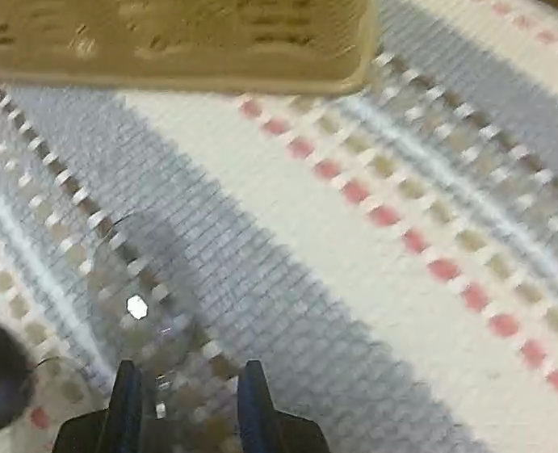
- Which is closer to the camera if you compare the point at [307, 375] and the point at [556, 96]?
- That's the point at [307, 375].
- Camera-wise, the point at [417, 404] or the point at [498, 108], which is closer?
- That would be the point at [417, 404].
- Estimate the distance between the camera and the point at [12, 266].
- Roughly 16.4 cm from the viewpoint.
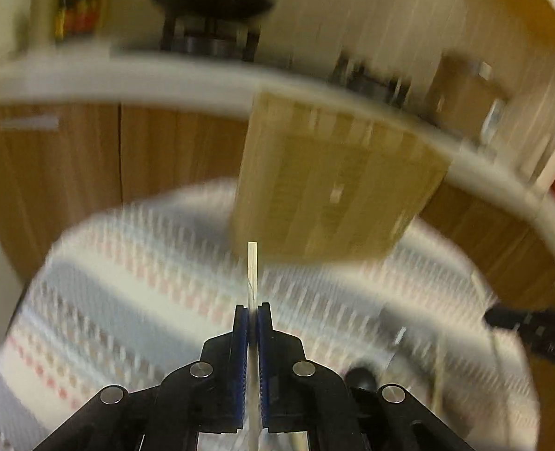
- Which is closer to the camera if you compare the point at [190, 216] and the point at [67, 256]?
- That's the point at [67, 256].
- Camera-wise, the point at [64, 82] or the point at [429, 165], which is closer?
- That would be the point at [429, 165].
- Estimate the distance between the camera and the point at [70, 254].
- Roughly 22.4 cm from the viewpoint.
